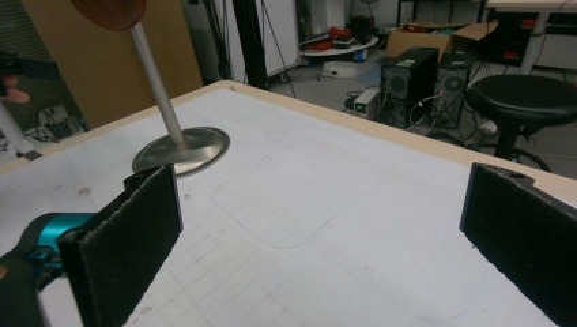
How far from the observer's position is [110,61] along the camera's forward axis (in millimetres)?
1628

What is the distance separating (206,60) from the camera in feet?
7.687

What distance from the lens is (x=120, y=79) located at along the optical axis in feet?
5.546

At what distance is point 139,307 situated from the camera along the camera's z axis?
0.246 m

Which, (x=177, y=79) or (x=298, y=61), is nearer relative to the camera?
(x=177, y=79)

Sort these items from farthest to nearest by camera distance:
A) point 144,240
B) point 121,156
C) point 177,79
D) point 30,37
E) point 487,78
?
point 30,37 > point 177,79 > point 487,78 > point 121,156 > point 144,240

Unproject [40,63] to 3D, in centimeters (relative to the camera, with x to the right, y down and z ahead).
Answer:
(-28.7, -11.5, 34.0)

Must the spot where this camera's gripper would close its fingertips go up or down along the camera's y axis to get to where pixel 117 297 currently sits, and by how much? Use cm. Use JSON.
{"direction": "down", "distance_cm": 2.2}

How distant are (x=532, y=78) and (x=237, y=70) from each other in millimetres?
1622

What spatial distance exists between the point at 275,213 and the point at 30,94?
99.60 inches

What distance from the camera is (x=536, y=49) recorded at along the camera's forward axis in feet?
4.833

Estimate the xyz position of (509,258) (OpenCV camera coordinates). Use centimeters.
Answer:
(5.1, 2.2, 6.8)

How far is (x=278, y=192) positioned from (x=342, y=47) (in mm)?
2751

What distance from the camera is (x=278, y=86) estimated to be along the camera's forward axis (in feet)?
8.402

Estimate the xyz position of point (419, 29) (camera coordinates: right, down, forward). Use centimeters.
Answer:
(112.2, -114.1, 251.4)

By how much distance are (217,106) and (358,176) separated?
351mm

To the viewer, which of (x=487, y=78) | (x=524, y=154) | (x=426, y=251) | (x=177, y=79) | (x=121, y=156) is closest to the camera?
(x=426, y=251)

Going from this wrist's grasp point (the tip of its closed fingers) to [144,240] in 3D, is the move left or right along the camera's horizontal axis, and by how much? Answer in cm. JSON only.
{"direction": "left", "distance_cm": 4.5}

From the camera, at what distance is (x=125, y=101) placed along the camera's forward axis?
5.747 ft

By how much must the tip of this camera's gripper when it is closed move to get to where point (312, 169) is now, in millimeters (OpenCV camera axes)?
(22, 2, 267)

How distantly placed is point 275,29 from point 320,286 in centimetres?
240.1

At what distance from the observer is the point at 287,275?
0.255m

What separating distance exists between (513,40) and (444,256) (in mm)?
2644

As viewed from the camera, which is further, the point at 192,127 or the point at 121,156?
the point at 192,127

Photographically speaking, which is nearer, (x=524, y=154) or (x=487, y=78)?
(x=487, y=78)

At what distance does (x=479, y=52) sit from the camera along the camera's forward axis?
88.15 inches

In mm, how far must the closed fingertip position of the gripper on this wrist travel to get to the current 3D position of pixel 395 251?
187
